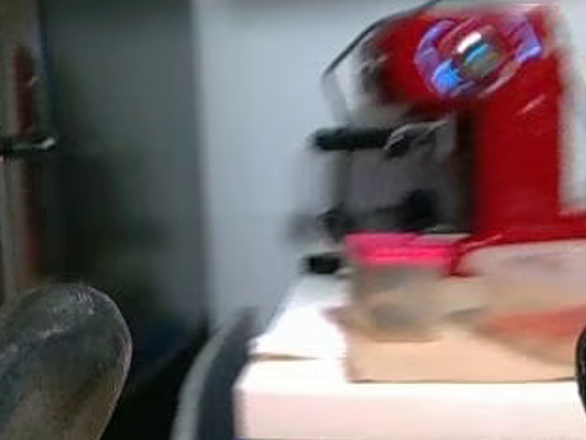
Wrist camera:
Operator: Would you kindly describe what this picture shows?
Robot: A blurry view of a red machine with black parts near a pink-topped clear container on a pale surface, with a dark rounded gripper finger at the lower left.
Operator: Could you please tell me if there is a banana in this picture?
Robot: No, there isn't.
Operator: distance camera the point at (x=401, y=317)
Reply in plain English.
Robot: Its depth is about 21.7 in.
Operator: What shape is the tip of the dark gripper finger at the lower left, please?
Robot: Rounded
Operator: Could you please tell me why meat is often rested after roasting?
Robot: Resting lets the juices settle back through the meat, so it stays moist when cut.
